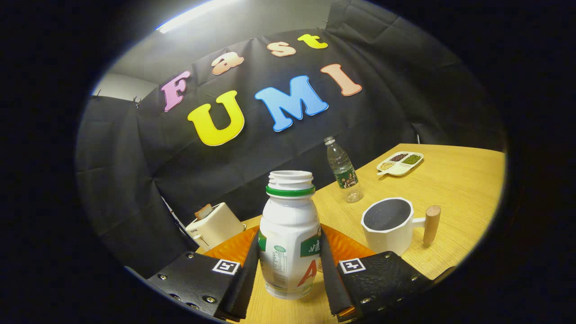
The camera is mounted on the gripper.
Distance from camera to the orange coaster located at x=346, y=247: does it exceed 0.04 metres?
Yep

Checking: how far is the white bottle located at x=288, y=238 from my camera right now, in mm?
93 millimetres

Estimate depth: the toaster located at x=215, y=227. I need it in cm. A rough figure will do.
36 centimetres

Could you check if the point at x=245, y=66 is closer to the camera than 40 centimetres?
Nope

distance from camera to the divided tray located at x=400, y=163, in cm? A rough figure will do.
41 centimetres

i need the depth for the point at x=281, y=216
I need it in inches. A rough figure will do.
4 inches

